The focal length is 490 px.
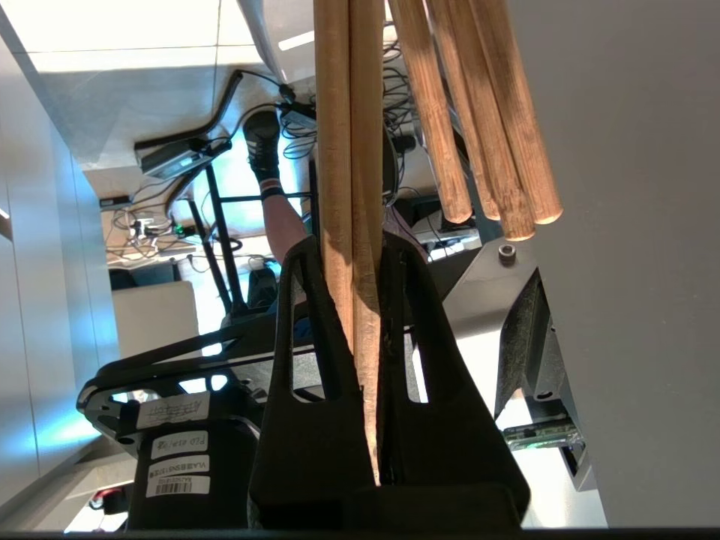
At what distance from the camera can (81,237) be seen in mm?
1070

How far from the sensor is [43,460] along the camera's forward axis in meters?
0.59

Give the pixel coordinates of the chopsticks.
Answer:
(350, 187)

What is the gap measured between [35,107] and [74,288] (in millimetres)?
354

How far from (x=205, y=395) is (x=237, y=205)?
52.18 inches

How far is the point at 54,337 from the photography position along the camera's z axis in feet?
2.39

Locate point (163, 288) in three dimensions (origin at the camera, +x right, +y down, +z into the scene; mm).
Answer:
(-1050, 96, 2502)

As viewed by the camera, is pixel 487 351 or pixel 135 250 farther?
pixel 135 250

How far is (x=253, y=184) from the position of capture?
151.7cm

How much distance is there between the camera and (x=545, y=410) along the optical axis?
0.39 metres

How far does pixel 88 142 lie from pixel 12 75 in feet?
1.48

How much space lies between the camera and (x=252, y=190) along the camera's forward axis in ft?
5.07

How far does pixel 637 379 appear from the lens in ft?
0.47

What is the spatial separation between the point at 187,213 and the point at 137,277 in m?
0.99

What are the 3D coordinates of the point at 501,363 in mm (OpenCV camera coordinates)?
(80, 54, 294)

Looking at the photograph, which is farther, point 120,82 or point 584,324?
point 120,82

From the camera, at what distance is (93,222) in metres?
1.26

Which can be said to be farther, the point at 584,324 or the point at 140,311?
the point at 140,311
